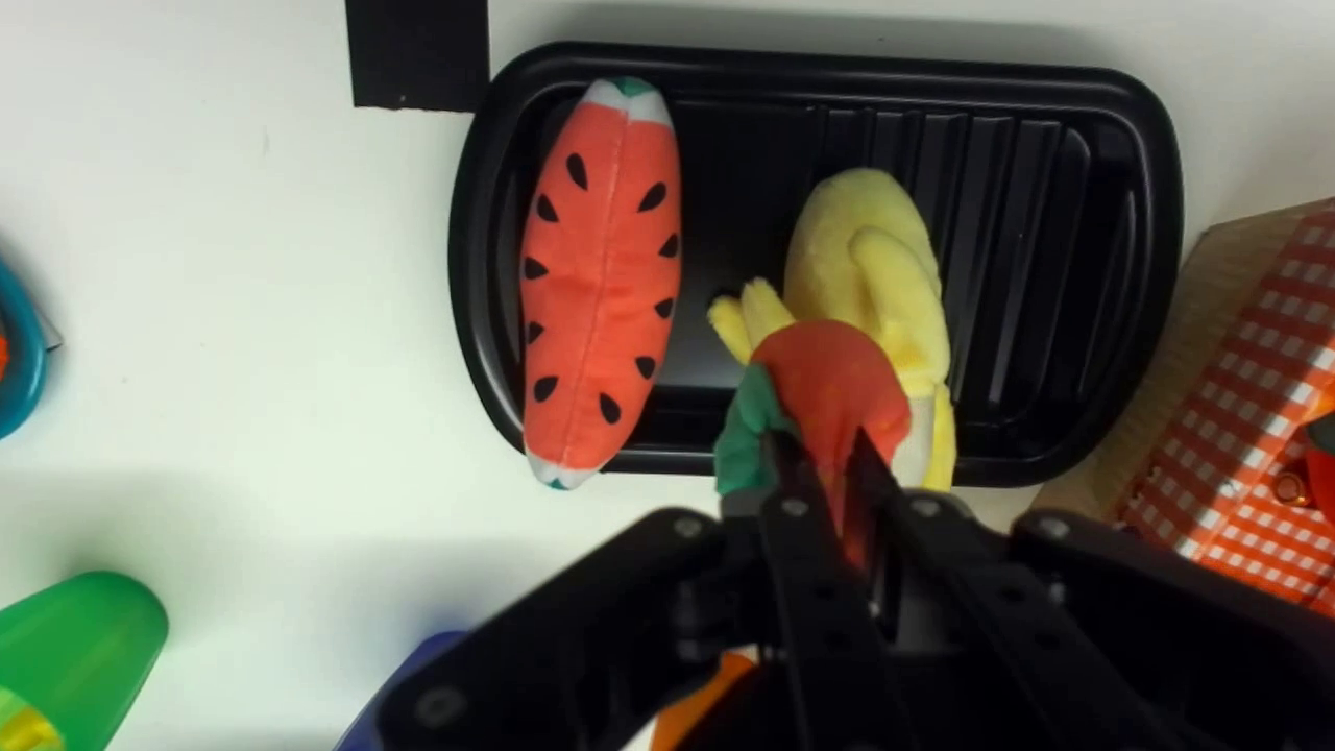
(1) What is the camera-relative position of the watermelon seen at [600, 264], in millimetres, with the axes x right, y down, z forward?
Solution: -22, -37, 247
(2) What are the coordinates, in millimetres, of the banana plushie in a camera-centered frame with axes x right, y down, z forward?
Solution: 58, -31, 233
